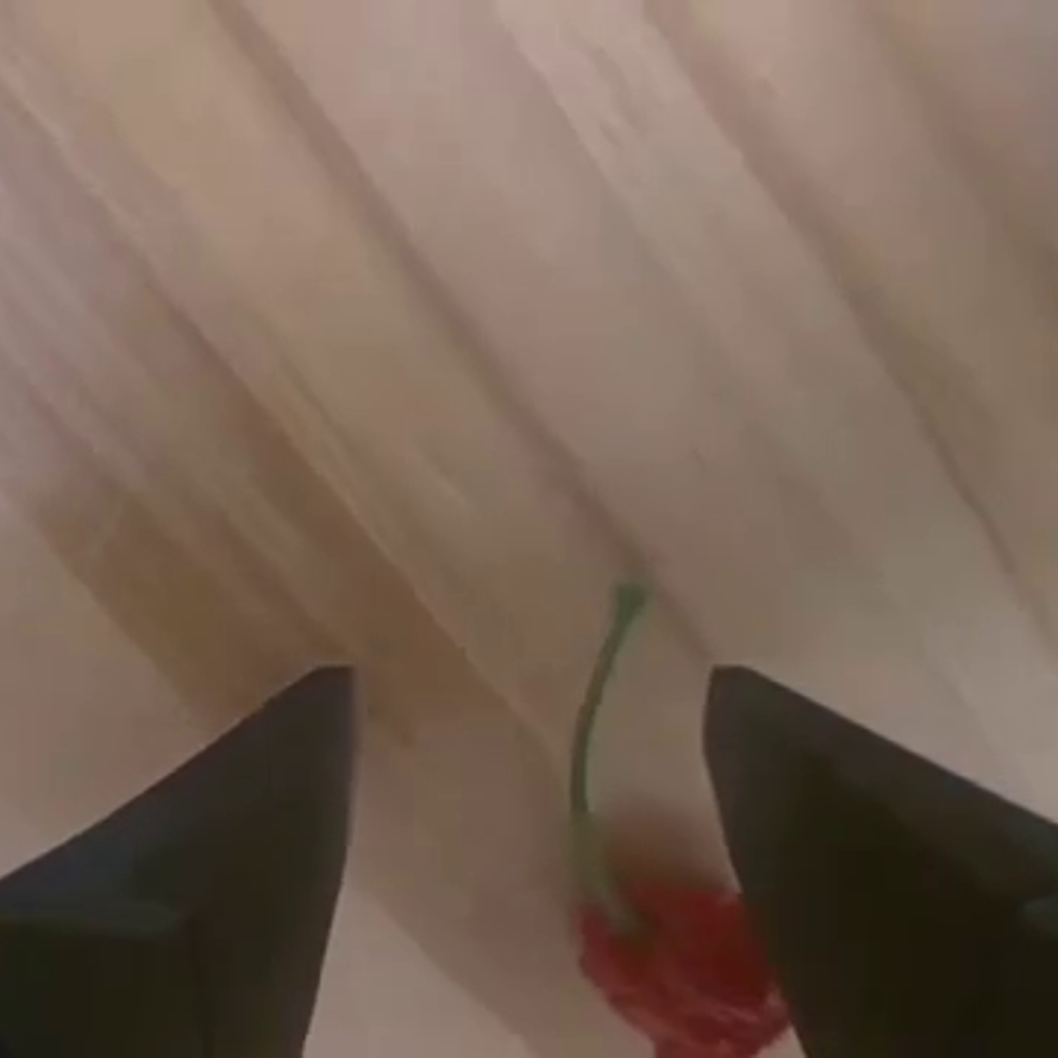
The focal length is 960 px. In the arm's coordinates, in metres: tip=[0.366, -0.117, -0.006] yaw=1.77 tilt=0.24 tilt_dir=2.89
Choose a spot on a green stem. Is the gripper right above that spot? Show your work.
Green stem: pixel (583, 771)
Going straight down, the gripper lands at: (539, 687)
Error right in the picture ≈ 0.006 m
Error up in the picture ≈ -0.011 m
Picture right, in the arm's axes = (cos(yaw), sin(yaw)) = (cos(1.77), sin(1.77)) = (-0.198, 0.980)
Picture up, in the arm's axes = (-sin(yaw), cos(yaw)) = (-0.980, -0.198)
Move = error right × picture right + error up × picture up = 0.006 × (-0.198, 0.980) + (-0.011) × (-0.980, -0.198) = (0.010, 0.008) m
Target = tip + move = (0.366, -0.117) + (0.010, 0.008) = (0.376, -0.109) m
Distance to move = √(0.010² + 0.008²) = 0.013 m
Lined up (within 0.02 m)? 0.013 < 0.02, so yes
